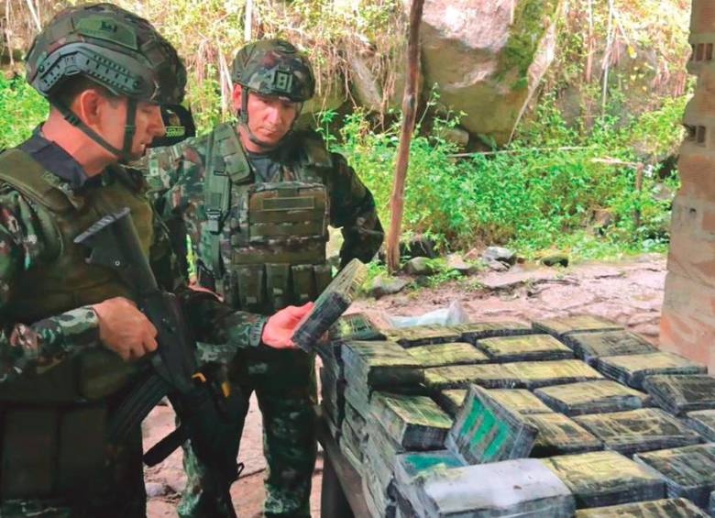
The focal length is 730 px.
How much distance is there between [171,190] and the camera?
8.73 feet

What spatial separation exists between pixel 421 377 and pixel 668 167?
28.3 ft

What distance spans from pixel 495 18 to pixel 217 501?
23.9ft

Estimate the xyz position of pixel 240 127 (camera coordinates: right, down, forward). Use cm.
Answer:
(-42, -47, 265)

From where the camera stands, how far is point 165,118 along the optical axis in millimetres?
2705

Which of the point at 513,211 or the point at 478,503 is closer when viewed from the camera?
the point at 478,503

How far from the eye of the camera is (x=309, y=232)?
2.64 meters

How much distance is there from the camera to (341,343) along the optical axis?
216cm

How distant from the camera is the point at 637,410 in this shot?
181 centimetres

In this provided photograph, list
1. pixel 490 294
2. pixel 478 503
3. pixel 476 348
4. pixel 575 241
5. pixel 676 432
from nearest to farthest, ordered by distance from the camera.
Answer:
pixel 478 503
pixel 676 432
pixel 476 348
pixel 490 294
pixel 575 241

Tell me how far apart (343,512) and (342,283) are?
1.13 meters

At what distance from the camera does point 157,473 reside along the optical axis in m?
3.62

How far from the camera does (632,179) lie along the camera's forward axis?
8812 mm

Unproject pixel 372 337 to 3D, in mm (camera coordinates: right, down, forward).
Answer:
(46, 239, 2219)

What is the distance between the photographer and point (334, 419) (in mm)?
2266

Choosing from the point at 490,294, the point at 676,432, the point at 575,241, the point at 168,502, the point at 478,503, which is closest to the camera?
the point at 478,503

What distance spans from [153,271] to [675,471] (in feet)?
4.41

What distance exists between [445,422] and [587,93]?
9.03 metres

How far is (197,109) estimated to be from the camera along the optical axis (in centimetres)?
812

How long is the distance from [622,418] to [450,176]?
22.3 feet

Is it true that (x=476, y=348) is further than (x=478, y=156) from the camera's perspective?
No

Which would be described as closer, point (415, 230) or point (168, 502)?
point (168, 502)

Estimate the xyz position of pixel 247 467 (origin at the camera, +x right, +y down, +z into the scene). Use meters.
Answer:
(-0.55, 1.05, 3.70)
